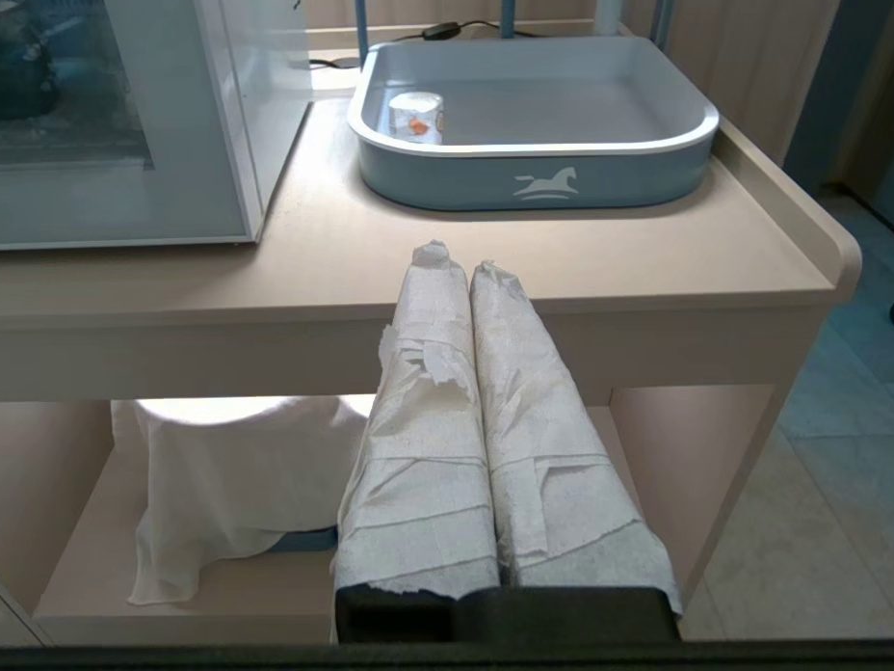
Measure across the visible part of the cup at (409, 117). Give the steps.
True span: about 5.0 cm
Endpoints: (388, 117), (442, 117)
Span in pixels = 442 - 388 = 54 px
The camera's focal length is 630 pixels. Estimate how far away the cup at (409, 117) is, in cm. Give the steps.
Depth = focal length * true span / span in pixels = 630 * 5.0 / 54 = 58.3 cm
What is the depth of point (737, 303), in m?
0.466
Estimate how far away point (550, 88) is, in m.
0.779
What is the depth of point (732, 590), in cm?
117.6
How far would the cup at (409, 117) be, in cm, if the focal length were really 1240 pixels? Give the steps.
Depth = focal length * true span / span in pixels = 1240 * 5.0 / 54 = 114.8 cm
